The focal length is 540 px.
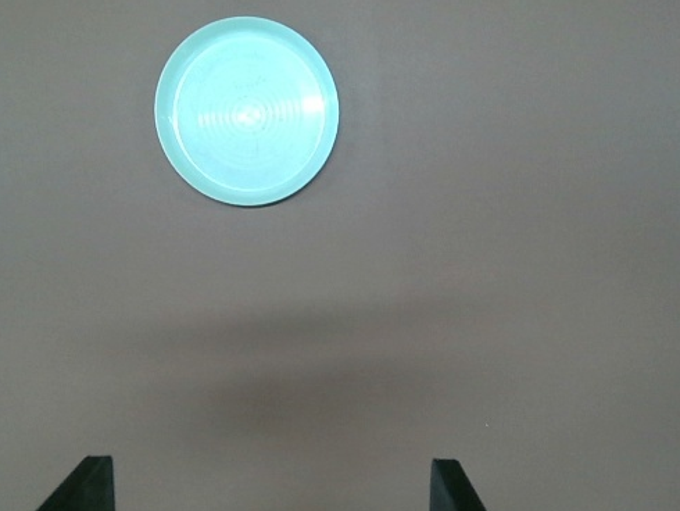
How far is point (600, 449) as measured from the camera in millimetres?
625

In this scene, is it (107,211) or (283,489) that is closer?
(107,211)

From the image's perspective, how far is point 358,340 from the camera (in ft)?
1.931

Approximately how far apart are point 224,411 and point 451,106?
0.409m

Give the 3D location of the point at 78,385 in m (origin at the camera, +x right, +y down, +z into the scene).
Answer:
(-0.289, 0.143, 0.572)

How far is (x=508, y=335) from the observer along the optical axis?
1.971ft

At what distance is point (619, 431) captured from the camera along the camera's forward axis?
62.4 centimetres

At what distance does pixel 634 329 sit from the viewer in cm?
61.1

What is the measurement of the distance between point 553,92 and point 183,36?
1.256 feet

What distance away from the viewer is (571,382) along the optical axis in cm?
61.3

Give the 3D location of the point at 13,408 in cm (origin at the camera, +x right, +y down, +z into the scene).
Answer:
(-36.3, 17.0, 57.0)

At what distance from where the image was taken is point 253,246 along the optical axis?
0.568 m

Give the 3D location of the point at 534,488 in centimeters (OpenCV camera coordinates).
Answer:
(22.4, 26.8, 62.5)

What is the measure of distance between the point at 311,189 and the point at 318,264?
0.080 metres

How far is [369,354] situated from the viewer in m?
0.592

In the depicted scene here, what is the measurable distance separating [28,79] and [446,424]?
22.70 inches

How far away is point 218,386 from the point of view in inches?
22.98

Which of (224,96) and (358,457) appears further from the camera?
(358,457)

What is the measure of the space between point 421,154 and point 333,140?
0.304 ft

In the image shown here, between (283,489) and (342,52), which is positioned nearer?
(342,52)

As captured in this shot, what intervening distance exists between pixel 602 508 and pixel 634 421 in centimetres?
11.1
